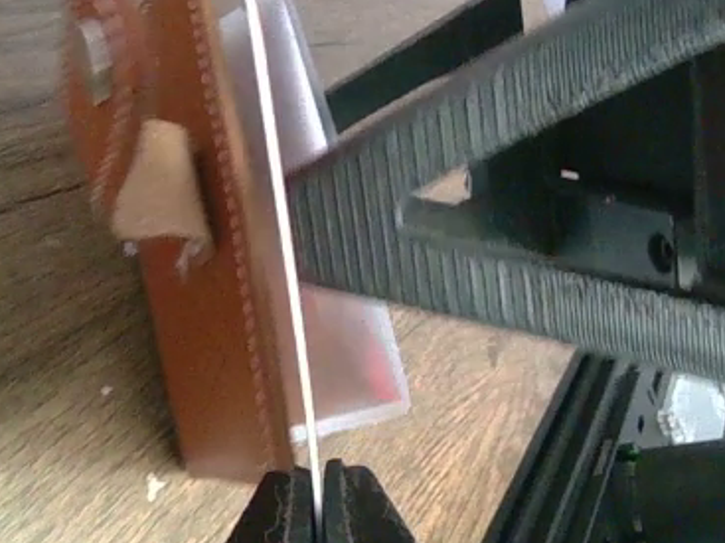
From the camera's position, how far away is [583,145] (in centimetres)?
18.0

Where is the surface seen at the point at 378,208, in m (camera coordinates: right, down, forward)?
(0.002, -0.008, 0.099)

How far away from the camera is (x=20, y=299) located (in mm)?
166

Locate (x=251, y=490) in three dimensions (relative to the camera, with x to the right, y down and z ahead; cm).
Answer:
(-3.0, 5.8, 20.8)

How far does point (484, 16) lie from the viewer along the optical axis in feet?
0.577

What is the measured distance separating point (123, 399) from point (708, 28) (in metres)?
0.145

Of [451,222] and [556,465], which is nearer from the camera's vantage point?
[451,222]

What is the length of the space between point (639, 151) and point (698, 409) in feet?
1.488

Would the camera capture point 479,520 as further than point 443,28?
Yes

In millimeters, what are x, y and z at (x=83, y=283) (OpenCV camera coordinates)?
(-66, 3, 181)

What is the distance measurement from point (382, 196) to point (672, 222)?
72mm

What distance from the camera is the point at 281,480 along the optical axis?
8.7cm

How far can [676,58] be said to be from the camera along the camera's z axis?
93mm

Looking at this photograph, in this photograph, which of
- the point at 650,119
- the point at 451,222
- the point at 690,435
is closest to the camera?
the point at 650,119

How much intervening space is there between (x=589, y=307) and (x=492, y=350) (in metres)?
0.253

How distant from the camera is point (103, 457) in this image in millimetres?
174

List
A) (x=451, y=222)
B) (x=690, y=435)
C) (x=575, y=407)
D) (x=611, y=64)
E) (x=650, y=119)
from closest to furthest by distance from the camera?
(x=611, y=64) → (x=650, y=119) → (x=451, y=222) → (x=575, y=407) → (x=690, y=435)

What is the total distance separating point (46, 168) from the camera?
179 millimetres

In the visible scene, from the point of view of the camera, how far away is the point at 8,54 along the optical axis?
179mm

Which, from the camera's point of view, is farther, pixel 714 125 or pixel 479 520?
pixel 479 520

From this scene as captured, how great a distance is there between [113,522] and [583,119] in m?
0.139

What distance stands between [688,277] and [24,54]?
157 millimetres

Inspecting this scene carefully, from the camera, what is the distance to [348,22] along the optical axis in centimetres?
32.2
